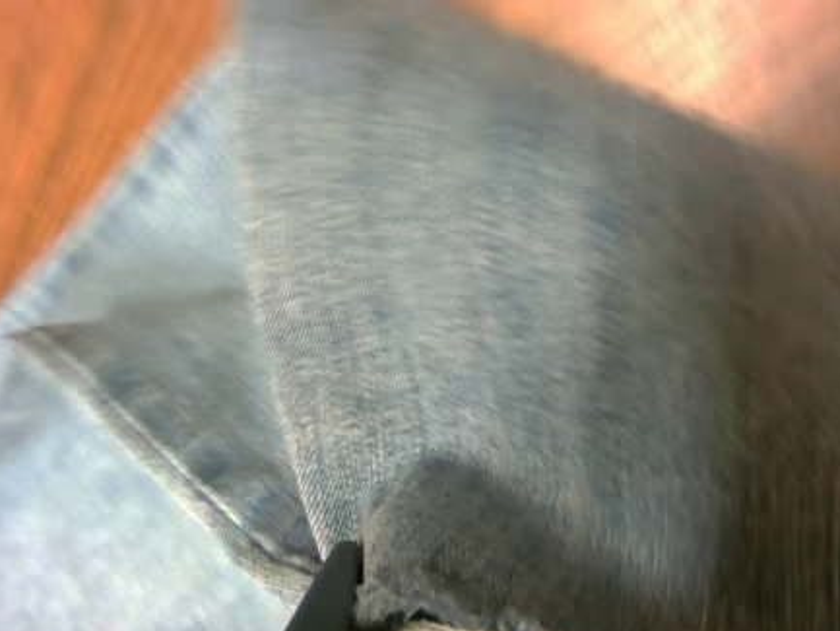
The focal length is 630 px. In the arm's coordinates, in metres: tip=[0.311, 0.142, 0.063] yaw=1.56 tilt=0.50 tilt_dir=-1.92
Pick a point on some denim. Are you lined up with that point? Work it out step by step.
Denim: at (454, 319)
Spot straight below the gripper: (512, 425)
Gap right in the image ≈ -0.016 m
Gap up in the image ≈ 0.025 m
Image right, in the arm's axes = (cos(yaw), sin(yaw)) = (cos(1.56), sin(1.56)) = (0.011, 1.000)
Image up, in the arm's axes = (-sin(yaw), cos(yaw)) = (-1.000, 0.011)
Move = gap right * image right + gap up * image up = -0.016 * (0.011, 1.000) + 0.025 * (-1.000, 0.011) = (-0.025, -0.016) m
Target = tip + move = (0.311, 0.142) + (-0.025, -0.016) = (0.286, 0.126) m
Length of the move = sqrt((-0.025)^2 + (-0.016)^2) = 0.030 m
Lined up (within 0.02 m)? 0.030 >= 0.02, so no
